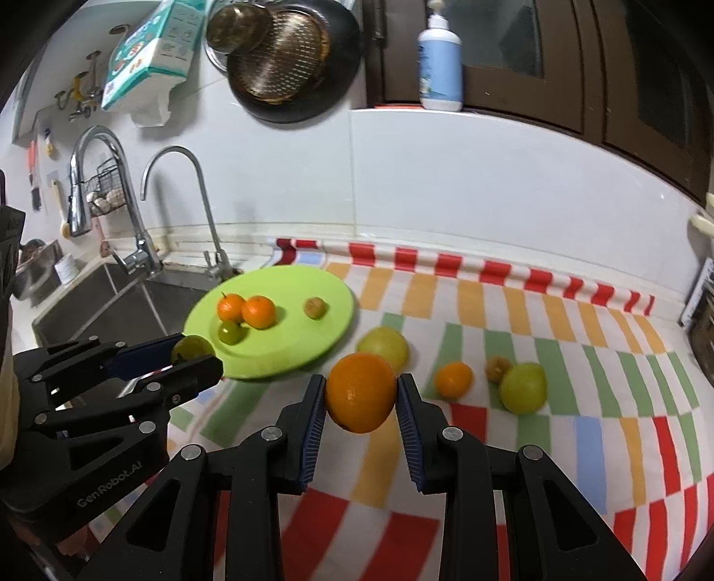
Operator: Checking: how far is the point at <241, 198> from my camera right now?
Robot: 18.0 inches
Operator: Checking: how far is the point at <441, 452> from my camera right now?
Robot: 2.9 inches
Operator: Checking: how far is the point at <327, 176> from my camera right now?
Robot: 15.4 inches
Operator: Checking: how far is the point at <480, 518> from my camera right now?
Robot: 1.7 inches
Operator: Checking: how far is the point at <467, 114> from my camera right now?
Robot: 11.0 inches
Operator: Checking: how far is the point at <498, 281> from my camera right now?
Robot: 15.1 inches
